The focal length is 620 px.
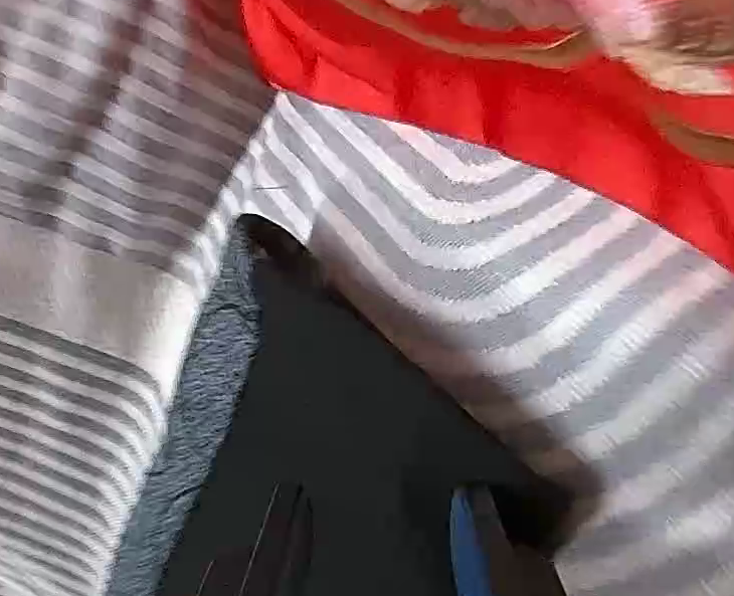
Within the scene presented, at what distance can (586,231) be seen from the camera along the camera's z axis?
0.463 feet

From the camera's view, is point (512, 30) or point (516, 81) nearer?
point (512, 30)

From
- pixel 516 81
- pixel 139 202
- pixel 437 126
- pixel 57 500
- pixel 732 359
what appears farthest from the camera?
pixel 57 500

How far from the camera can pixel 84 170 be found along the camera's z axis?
250 millimetres

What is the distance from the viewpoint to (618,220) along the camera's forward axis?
134mm

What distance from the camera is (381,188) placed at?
206 mm

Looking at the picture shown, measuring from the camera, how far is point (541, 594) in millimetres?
84

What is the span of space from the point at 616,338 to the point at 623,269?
0.051 feet

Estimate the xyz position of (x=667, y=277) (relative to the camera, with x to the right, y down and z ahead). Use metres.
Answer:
(0.065, -0.005, 0.123)

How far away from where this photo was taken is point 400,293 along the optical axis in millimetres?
190

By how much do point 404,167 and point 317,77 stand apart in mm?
52

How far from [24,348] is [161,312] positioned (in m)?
0.08

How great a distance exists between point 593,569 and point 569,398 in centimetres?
4.1

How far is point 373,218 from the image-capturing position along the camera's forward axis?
0.21 metres

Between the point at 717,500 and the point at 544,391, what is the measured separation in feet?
0.17

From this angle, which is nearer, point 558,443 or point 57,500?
point 558,443

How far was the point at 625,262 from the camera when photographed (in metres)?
0.13

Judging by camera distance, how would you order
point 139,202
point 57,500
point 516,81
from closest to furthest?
point 516,81 < point 139,202 < point 57,500

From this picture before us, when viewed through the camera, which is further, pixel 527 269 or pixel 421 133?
pixel 421 133

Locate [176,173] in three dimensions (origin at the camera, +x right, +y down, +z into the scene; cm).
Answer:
(-8.8, -5.8, 27.2)

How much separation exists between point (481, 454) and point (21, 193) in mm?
223

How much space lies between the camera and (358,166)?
0.716 feet

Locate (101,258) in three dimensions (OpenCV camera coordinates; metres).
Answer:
(-0.127, -0.020, 0.277)
